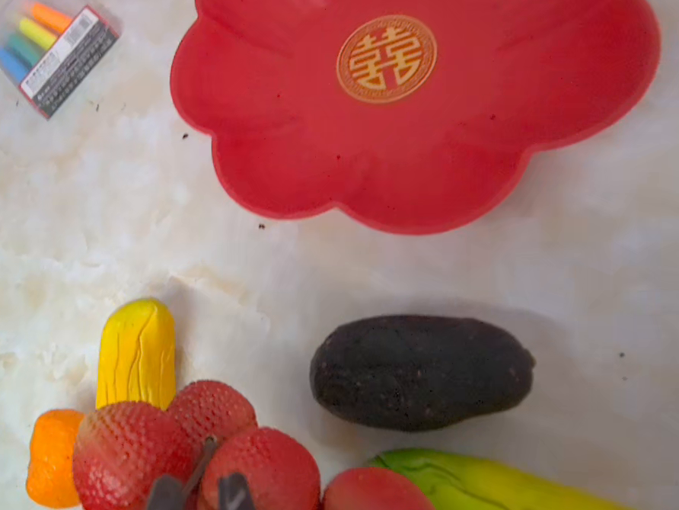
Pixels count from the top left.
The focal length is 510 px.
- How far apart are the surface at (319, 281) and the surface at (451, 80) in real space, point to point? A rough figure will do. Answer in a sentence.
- The Euclidean distance from the surface at (319, 281) to the surface at (451, 80) measures 14 cm.
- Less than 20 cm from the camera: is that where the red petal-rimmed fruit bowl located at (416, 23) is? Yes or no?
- No
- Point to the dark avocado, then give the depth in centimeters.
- (416, 372), 24 cm
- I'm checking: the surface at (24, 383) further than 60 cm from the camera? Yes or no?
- No
